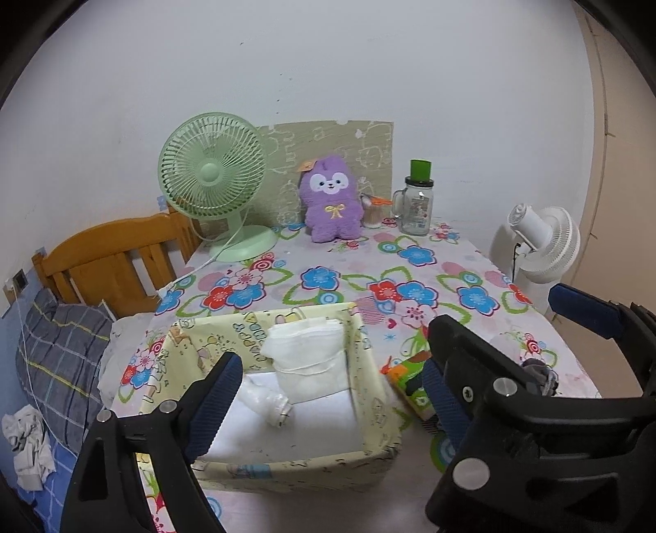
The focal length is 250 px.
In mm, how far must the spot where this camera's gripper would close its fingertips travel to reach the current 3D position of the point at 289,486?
124

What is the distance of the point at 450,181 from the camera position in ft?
2.209

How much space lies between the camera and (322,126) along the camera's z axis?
1.832 feet

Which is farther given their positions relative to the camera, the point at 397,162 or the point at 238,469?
the point at 397,162

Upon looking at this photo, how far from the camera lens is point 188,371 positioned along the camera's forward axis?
228 mm

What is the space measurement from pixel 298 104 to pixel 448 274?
0.542m

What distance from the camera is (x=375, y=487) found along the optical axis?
7.01 inches

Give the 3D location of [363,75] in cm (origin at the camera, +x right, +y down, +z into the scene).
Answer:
(8.4, -54.7, 47.9)

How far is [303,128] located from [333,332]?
0.560 meters

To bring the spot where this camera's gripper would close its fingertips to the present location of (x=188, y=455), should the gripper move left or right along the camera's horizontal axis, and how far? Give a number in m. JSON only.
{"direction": "left", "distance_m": 0.045}

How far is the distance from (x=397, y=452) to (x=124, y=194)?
2.894 ft

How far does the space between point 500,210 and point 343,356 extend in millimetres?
861

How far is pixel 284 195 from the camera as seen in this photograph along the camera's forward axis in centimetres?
65.4

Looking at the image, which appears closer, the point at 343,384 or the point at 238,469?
the point at 238,469

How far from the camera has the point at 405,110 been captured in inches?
21.46

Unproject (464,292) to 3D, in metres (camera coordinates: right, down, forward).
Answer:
(0.241, 0.011, 0.408)

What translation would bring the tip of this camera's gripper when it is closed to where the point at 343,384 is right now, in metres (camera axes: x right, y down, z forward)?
(0.014, 0.067, 0.120)

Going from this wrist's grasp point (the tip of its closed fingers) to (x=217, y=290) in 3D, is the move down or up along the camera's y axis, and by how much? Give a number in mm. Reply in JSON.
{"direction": "up", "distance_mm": 27}

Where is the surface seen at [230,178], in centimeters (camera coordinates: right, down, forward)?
(-18.3, -19.8, 40.6)

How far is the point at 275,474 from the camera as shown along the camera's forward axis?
4.71 inches

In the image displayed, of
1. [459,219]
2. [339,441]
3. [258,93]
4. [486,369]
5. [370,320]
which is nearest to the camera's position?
[486,369]

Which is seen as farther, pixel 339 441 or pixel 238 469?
pixel 339 441

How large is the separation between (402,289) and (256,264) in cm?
30.4

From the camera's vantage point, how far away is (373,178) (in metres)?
0.654

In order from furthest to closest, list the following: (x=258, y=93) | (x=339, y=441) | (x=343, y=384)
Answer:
(x=258, y=93) → (x=343, y=384) → (x=339, y=441)

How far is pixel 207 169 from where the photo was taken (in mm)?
373

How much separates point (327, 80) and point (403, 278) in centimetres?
52.8
